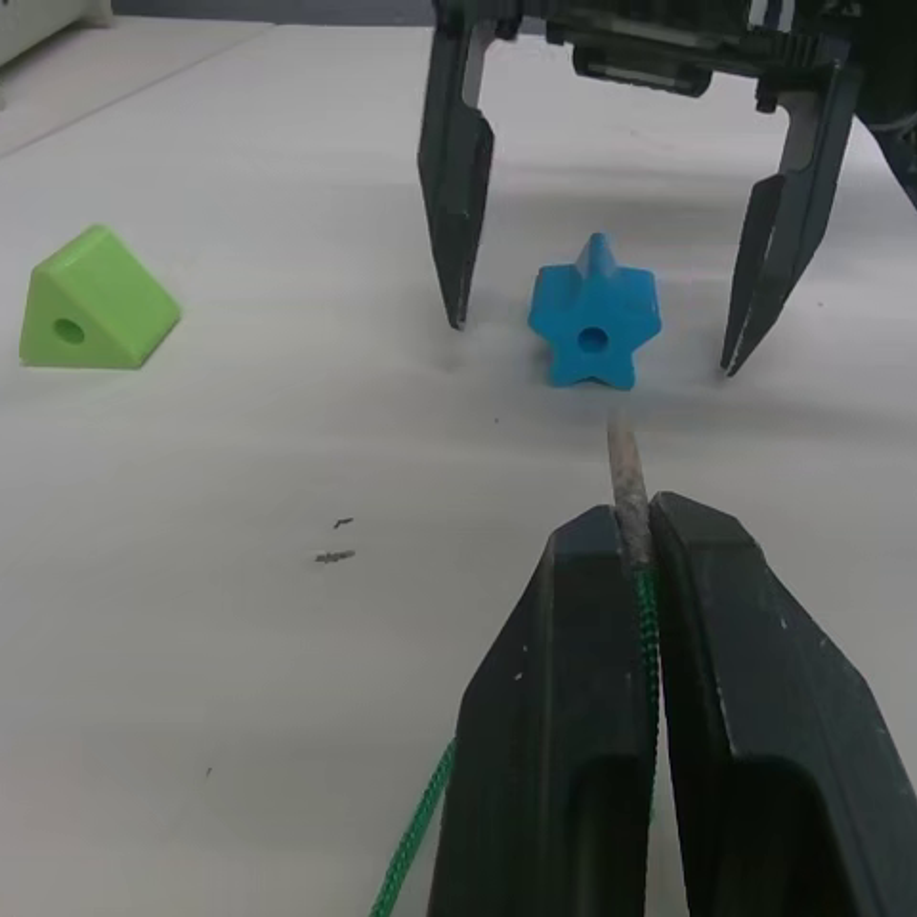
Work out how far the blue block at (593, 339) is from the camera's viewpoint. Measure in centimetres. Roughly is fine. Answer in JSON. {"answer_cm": 19}
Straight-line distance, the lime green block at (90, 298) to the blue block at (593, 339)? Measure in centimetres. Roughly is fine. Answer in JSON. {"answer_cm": 13}
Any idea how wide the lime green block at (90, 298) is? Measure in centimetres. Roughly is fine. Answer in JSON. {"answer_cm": 4}
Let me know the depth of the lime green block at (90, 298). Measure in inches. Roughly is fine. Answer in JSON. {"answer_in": 7}
